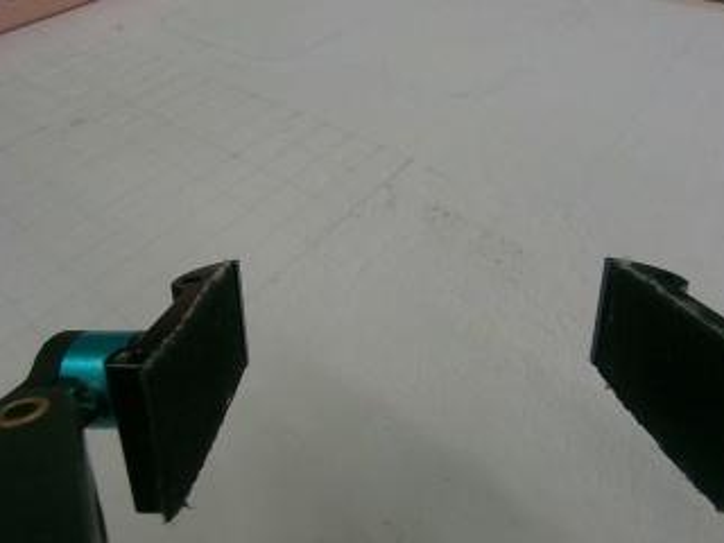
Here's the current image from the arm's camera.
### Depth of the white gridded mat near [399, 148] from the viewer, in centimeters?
The camera is 24.8 centimeters from the white gridded mat near [399, 148].

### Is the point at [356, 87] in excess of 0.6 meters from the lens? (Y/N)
N

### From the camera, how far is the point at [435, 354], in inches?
6.6 inches, roughly.

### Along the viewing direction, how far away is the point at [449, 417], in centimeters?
Its depth is about 15.1 centimeters.

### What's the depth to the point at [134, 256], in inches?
Roughly 8.2 inches from the viewpoint.

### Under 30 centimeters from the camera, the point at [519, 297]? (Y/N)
Y

